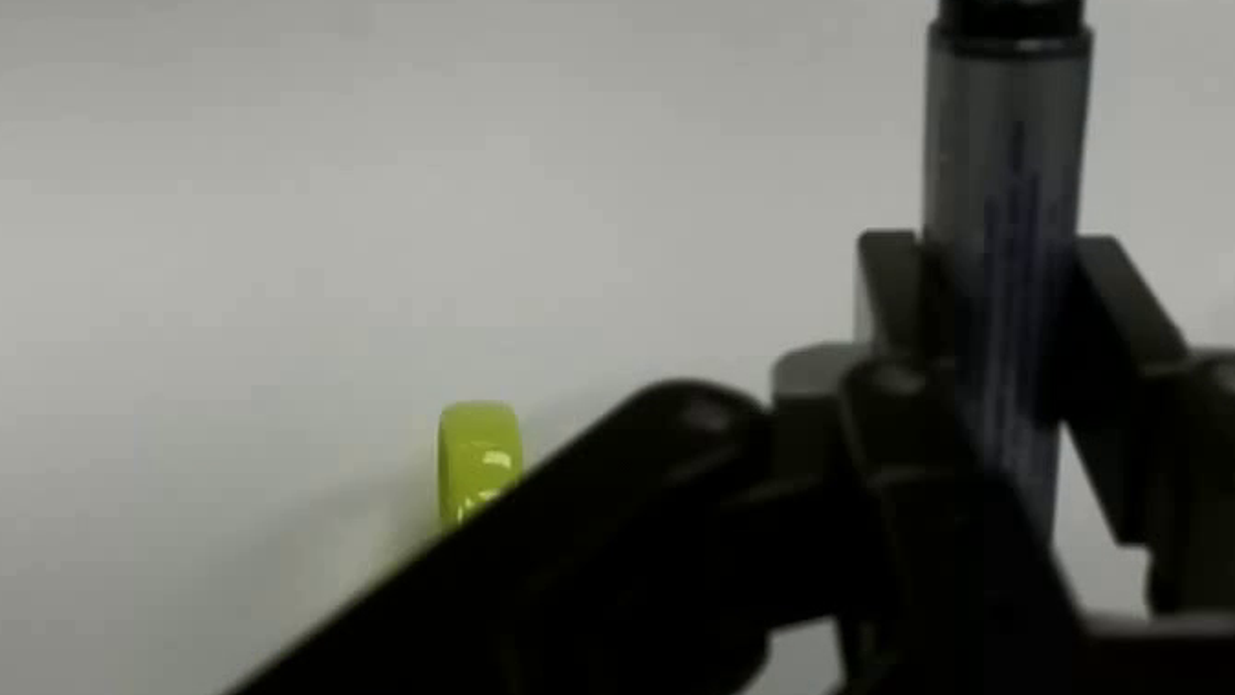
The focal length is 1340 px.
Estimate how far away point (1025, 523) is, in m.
0.10
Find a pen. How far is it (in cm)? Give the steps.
Pixel: (1012, 138)
Edge pixels: (926, 249), (1070, 260)
Apparent span = sqrt((1070 - 926)**2 + (260 - 249)**2) = 144 px
Actual span ~ 1.7 cm
Depth = focal length * actual span / apparent span = 1340 * 1.7 / 144 = 15.8 cm
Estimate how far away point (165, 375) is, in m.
0.36
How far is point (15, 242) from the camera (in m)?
0.36
